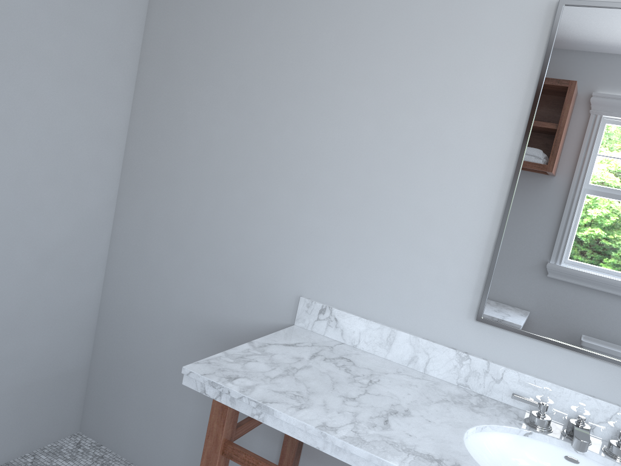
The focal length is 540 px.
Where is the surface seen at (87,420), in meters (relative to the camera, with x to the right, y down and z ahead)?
(-1.05, 0.88, 2.52)

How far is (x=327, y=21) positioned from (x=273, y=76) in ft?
0.91

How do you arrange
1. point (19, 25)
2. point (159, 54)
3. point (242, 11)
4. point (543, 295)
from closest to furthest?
point (543, 295), point (19, 25), point (242, 11), point (159, 54)

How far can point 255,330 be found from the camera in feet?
6.84

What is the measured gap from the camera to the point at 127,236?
2377mm

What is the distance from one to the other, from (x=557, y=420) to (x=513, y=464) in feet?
0.71

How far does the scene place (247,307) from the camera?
2097 mm

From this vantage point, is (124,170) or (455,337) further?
(124,170)

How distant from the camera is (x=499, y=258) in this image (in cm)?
164

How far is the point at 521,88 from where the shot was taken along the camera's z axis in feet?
5.34

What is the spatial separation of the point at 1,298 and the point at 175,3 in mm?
1353

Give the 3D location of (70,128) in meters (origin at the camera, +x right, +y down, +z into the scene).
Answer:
(-0.94, -0.41, 2.11)

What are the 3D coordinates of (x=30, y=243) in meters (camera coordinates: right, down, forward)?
(-1.08, 0.04, 2.07)

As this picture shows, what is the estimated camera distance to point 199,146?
2.18 metres

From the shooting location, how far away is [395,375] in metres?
1.69

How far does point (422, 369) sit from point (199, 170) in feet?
3.81

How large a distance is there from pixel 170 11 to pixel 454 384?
5.99 ft

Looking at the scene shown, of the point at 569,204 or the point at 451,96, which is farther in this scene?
the point at 451,96

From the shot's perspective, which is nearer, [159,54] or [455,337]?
[455,337]

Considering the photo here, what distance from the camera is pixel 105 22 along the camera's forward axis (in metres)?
2.13

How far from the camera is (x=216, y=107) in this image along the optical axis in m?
2.14

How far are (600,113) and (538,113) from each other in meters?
0.16

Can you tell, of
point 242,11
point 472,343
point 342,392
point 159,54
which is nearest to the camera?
point 342,392
